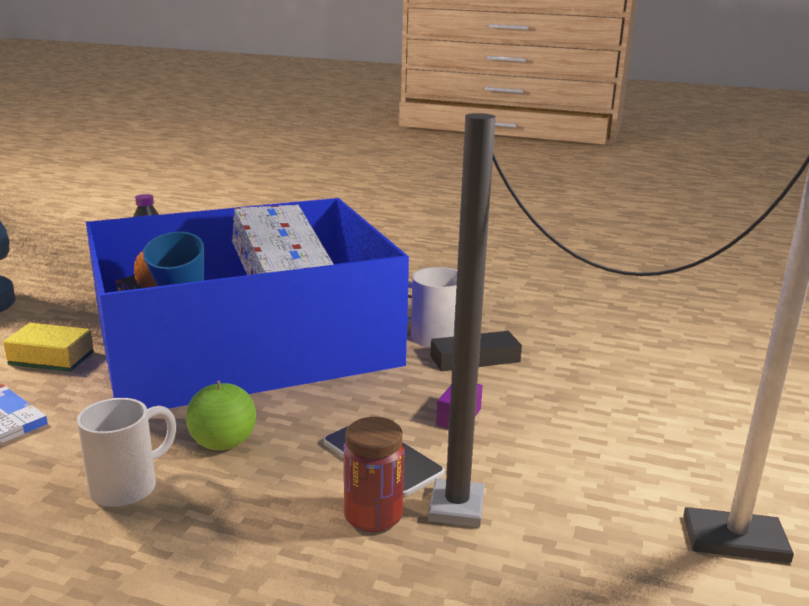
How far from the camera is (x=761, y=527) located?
83.8 centimetres

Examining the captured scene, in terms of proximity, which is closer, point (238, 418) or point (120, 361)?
point (238, 418)

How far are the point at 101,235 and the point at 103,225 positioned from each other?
0.053ft

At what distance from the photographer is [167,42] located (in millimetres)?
4638

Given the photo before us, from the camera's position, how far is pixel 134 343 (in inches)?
39.37

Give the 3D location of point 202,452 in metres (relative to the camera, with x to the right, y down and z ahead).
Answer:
(-0.241, 0.178, 0.964)

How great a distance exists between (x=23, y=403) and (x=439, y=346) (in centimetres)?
56.0

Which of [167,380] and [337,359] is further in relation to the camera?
[337,359]

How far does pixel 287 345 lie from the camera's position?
108.6 centimetres

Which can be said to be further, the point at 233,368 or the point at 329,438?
the point at 233,368

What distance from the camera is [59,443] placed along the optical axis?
0.974 meters

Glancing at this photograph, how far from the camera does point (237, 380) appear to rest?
1076 mm

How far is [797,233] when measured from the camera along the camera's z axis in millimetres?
703

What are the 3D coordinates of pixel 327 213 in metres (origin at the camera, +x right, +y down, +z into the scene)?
(-0.129, -0.151, 1.356)

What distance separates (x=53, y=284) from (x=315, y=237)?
0.547 metres

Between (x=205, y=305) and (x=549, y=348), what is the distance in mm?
526

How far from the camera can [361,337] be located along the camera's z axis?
1127 mm
